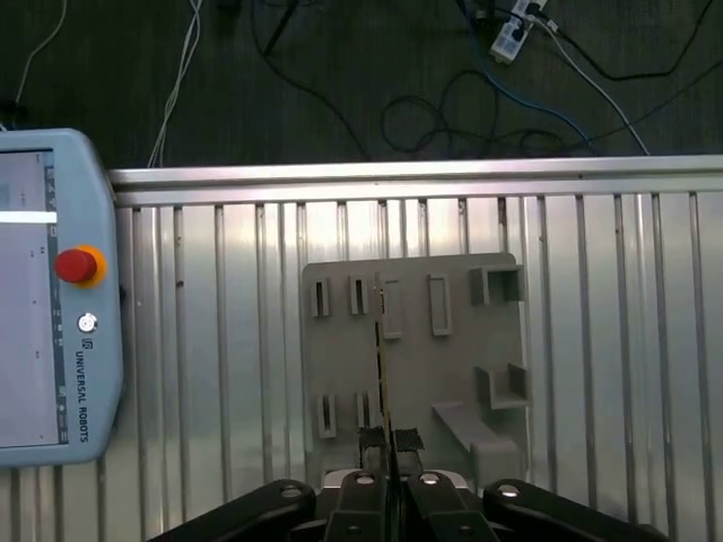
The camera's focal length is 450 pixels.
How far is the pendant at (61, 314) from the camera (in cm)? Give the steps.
Actual span ≈ 29.2 cm
Edges: (61, 129), (61, 463)
Span in pixels = 463 − 129 = 334 px
Distance from the camera = focal length × actual span / span in pixels = 450 × 29.2 / 334 = 39.3 cm
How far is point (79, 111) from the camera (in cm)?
126.8
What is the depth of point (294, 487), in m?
0.10
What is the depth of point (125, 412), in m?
0.42
